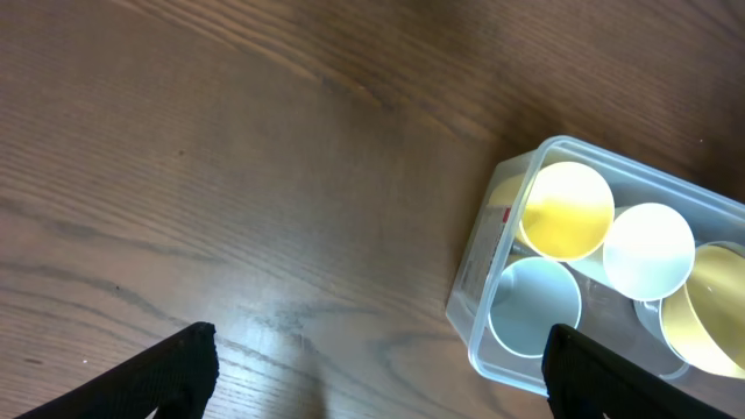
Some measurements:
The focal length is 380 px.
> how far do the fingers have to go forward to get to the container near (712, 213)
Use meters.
0.196 meters more.
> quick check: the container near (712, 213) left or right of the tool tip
That's right.
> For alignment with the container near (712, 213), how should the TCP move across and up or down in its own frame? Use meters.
You'd move 0.268 meters to the right and 0.061 meters down.
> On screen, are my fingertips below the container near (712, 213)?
Yes.
